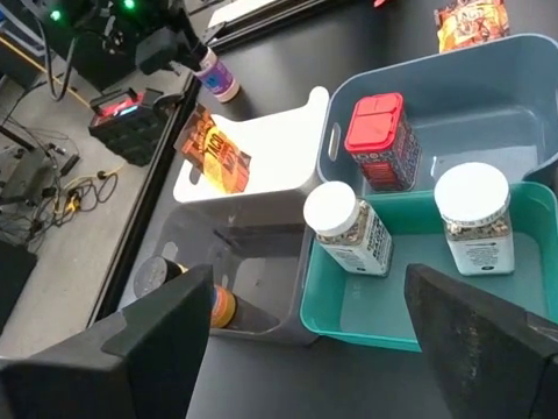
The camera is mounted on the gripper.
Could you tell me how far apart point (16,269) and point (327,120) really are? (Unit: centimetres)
roughly 271.0 cm

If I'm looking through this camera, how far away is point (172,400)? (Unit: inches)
roughly 3.0 in

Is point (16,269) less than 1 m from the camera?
no

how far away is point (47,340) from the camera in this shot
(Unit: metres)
roughly 2.022 m

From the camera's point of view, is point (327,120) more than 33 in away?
no

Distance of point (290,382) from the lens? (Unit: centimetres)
roughly 36.3 cm

